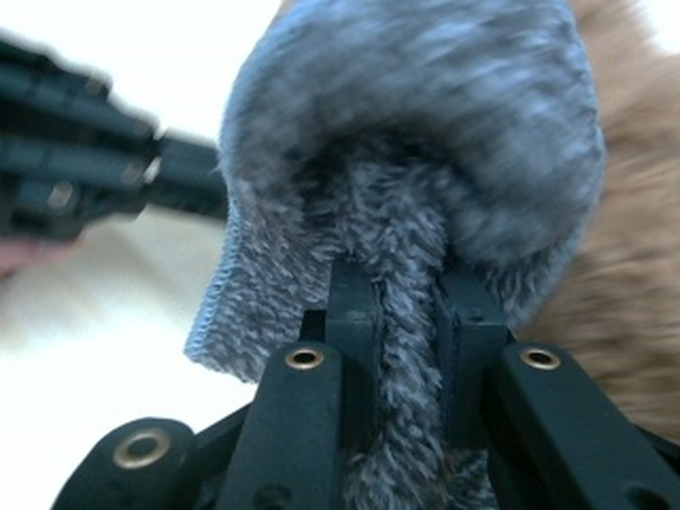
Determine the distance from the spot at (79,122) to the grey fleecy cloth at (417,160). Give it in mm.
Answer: Somewhere around 124 mm.
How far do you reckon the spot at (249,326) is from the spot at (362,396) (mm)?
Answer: Close to 38 mm.
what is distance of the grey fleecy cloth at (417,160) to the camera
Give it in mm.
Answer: About 91 mm.
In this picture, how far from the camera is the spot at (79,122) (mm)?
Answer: The camera is 157 mm from the spot at (79,122).
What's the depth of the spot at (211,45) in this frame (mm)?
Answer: Maybe 279 mm.
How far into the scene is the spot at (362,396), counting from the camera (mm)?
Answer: Close to 77 mm.
